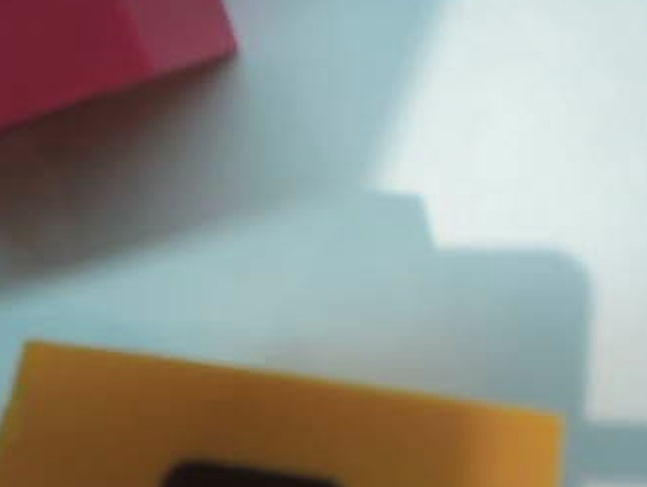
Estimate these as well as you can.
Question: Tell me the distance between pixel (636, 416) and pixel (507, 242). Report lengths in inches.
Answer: ~1.4 in

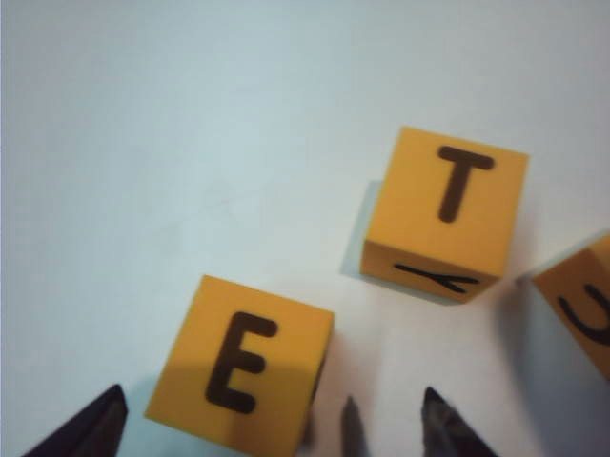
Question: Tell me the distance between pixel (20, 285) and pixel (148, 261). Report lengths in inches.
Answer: ~2.5 in

